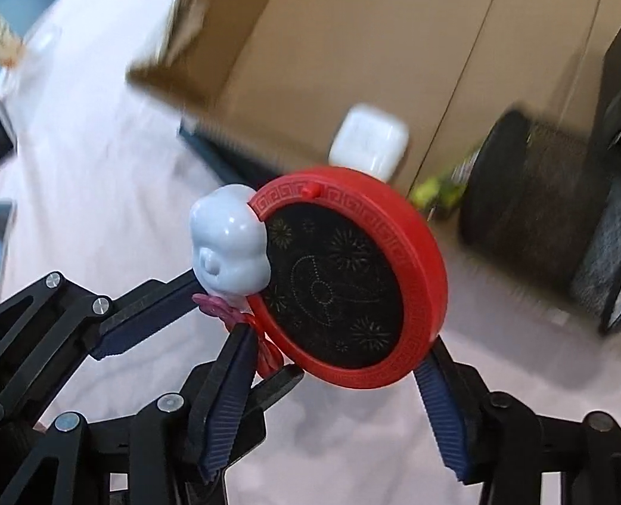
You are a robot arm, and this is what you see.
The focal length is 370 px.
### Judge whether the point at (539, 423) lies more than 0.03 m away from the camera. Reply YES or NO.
YES

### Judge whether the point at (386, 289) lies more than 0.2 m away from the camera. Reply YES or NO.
NO

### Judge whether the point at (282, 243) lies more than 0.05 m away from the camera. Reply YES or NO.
YES

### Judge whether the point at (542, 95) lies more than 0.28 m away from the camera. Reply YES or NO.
NO

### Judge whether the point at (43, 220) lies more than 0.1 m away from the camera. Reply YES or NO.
YES

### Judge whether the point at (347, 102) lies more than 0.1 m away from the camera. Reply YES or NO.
YES

